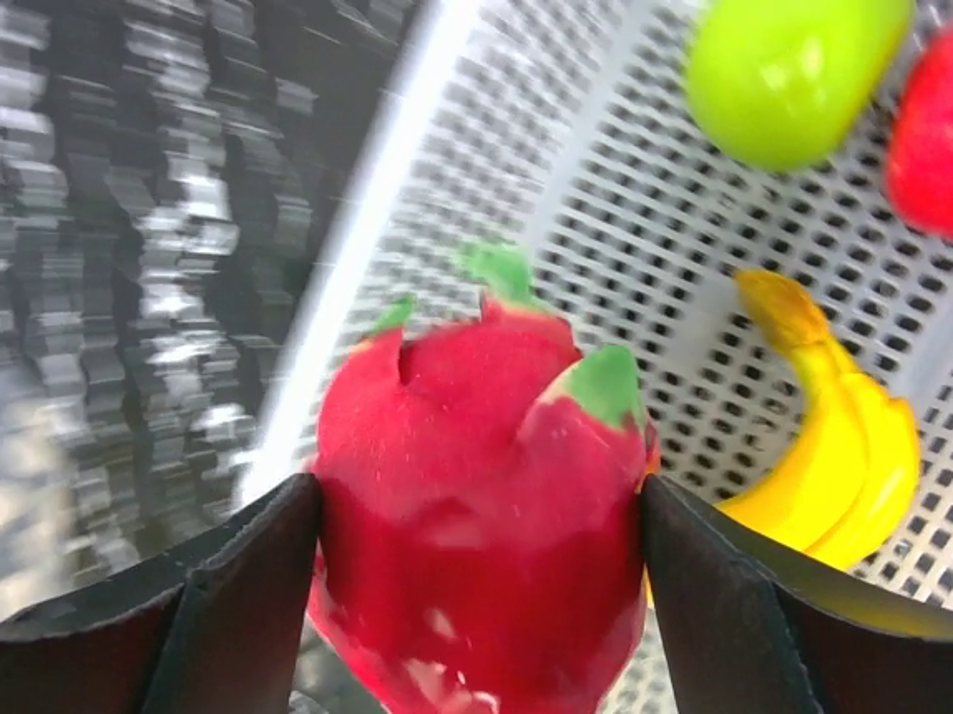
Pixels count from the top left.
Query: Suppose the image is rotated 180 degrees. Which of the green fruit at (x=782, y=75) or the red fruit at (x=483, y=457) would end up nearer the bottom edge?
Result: the green fruit
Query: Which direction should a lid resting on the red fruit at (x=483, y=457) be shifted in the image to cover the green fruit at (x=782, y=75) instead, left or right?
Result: right
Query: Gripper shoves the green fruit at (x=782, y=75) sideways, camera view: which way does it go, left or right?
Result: right
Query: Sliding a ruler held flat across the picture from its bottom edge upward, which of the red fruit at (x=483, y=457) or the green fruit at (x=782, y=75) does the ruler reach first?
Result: the red fruit
